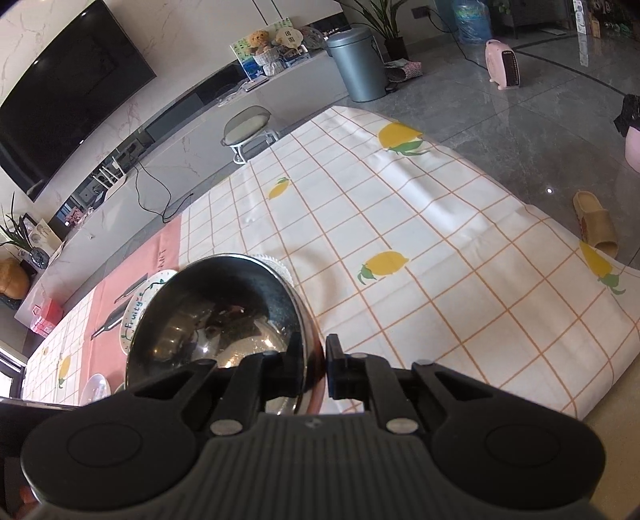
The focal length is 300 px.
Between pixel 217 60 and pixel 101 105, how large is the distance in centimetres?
73.1

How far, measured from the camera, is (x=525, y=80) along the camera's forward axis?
104.4 cm

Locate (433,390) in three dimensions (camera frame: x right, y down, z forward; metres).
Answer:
(0.030, 0.031, 0.068)

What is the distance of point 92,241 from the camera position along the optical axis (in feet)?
5.126

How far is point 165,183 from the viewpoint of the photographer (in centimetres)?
154.8

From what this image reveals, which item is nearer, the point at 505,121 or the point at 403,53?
the point at 505,121

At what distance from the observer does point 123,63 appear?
1095 millimetres

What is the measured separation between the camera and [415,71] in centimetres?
136.8

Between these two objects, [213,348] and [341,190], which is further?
[341,190]

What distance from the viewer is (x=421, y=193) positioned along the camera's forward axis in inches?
12.44

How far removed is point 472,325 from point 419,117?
1.226 metres

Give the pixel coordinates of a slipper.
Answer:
[596,228]

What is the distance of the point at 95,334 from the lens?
17.74 inches

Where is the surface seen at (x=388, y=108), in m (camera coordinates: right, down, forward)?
(0.360, -0.793, 1.301)

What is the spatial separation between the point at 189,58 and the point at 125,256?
1245mm

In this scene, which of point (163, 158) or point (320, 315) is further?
point (163, 158)

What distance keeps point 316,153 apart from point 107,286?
20.14 inches

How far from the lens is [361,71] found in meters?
1.290
